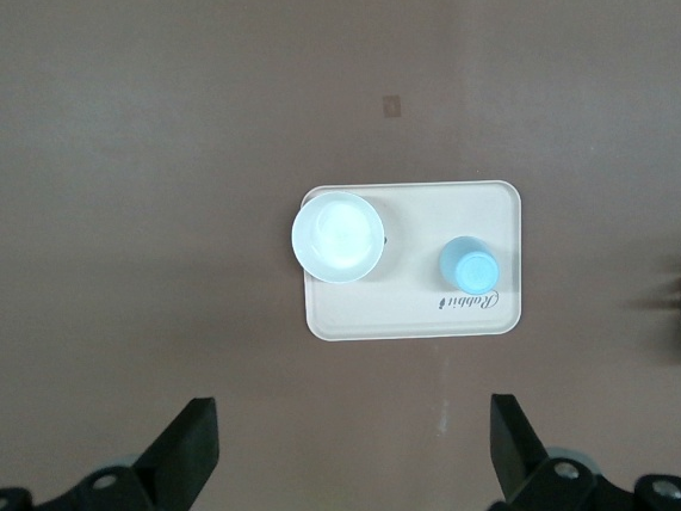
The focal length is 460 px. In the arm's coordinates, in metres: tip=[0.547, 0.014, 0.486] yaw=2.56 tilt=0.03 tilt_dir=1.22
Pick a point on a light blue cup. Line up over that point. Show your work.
Light blue cup: at (468, 263)
Going straight down, the gripper lands at: (375, 236)
Offset right in the picture ≈ 0.114 m
Offset up in the picture ≈ -0.029 m
Picture right, in the arm's axes = (cos(yaw), sin(yaw)) = (cos(2.56), sin(2.56)) = (-0.836, 0.549)
Picture up, in the arm's axes = (-sin(yaw), cos(yaw)) = (-0.549, -0.836)
Move = offset right * picture right + offset up * picture up = 0.114 * (-0.836, 0.549) + (-0.029) * (-0.549, -0.836) = (-0.079, 0.087) m
Target = tip + move = (0.547, 0.014) + (-0.079, 0.087) = (0.468, 0.101) m
Length of the move = sqrt((-0.079)^2 + 0.087^2) = 0.118 m
Lined up before moving (within 0.02 m)? 0.118 >= 0.02, so no
